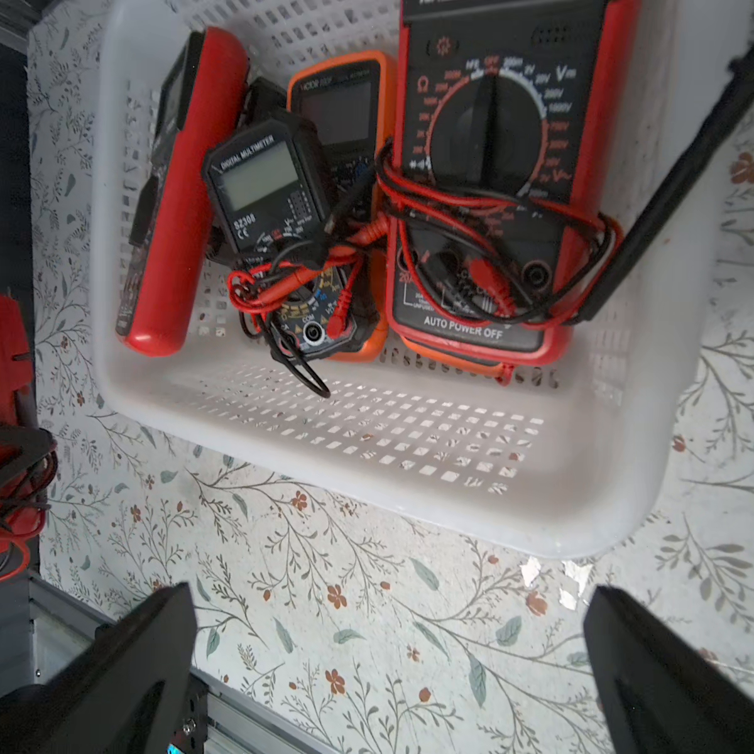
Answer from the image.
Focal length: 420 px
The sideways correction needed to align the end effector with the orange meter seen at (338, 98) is 3.7 cm left.
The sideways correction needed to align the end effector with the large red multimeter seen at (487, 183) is 3.6 cm right.
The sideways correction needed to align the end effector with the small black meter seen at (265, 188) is 7.1 cm left.
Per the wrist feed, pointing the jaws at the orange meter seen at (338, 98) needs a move up.
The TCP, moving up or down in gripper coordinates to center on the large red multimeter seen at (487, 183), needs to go 7.4 cm up.
